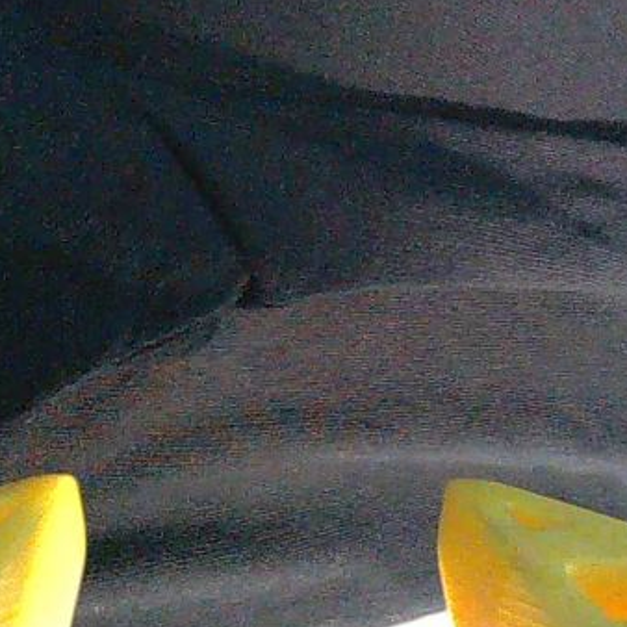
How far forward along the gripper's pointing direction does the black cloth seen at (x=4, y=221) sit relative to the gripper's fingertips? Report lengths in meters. 0.028 meters.
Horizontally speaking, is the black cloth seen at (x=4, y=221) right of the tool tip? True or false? False.
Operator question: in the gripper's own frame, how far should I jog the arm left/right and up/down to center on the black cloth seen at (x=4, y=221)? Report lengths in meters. Left: 0.038 meters, up: 0.029 meters.
